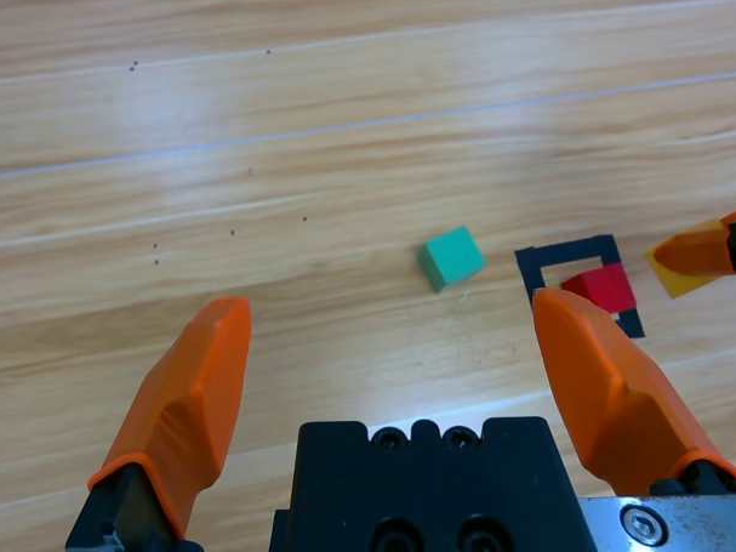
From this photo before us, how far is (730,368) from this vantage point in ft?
1.448

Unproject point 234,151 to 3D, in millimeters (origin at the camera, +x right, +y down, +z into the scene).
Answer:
(-128, -120, 458)

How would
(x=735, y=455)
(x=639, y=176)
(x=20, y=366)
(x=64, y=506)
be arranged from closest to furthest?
(x=64, y=506) < (x=20, y=366) < (x=735, y=455) < (x=639, y=176)

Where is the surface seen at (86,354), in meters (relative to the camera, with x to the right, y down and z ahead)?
(-0.239, 0.067, 0.398)

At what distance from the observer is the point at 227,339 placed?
11.4 cm

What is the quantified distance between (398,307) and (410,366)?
0.177ft

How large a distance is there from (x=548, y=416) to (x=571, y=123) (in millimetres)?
298

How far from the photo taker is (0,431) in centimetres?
37.8

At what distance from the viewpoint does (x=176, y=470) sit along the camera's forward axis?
9.0 cm

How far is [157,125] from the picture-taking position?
1.504 ft

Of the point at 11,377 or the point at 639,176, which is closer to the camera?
the point at 11,377

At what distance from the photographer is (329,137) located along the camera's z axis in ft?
1.541

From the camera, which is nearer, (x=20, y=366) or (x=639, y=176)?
(x=20, y=366)

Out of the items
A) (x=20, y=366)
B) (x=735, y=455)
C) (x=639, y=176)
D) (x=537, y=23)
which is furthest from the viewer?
(x=537, y=23)

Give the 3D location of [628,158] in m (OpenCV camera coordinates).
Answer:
(0.268, -0.121, 0.490)

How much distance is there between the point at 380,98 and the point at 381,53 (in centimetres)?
5.4

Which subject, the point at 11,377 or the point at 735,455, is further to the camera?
the point at 735,455

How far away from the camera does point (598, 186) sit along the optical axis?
48.0 cm

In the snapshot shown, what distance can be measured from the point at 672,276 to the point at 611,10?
0.351 meters

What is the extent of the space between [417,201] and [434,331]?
0.412 feet

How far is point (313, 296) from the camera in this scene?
0.428m

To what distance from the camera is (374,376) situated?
414 mm

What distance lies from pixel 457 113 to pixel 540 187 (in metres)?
0.112
